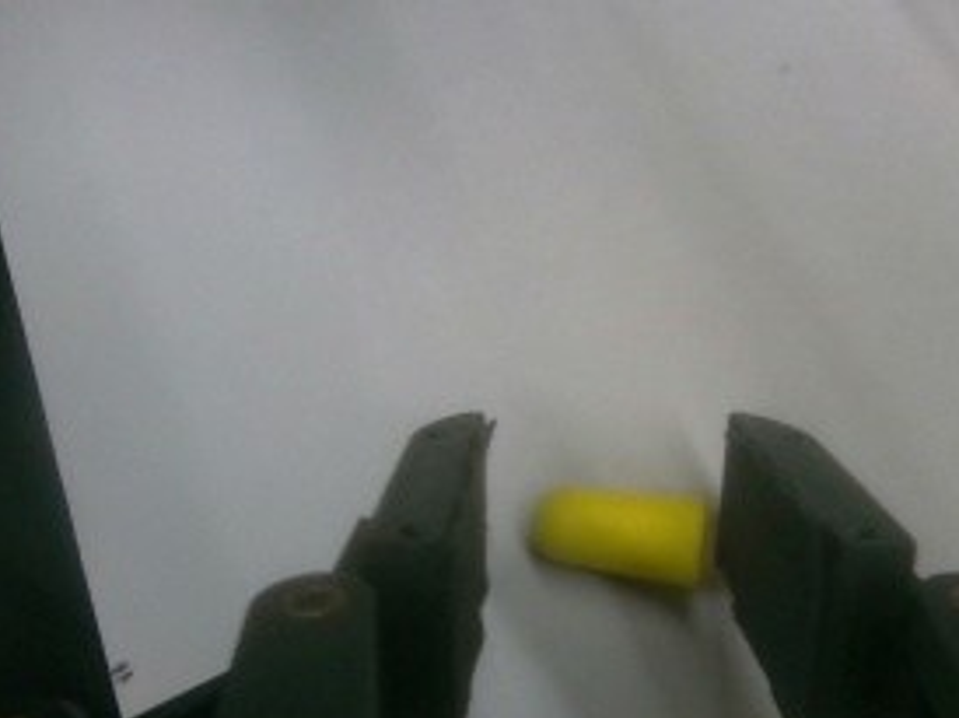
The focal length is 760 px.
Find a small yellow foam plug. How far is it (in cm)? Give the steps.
Pixel: (621, 534)
Edges: (529, 531), (711, 545)
Apparent size = √((711 - 529)² + (545 - 531)²) = 183 px
True size ≈ 2.6 cm
Depth = focal length × true size / apparent size = 760 × 2.6 / 183 = 10.8 cm
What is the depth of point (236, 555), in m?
0.121
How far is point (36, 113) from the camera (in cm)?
14.8
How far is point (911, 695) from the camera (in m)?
0.065
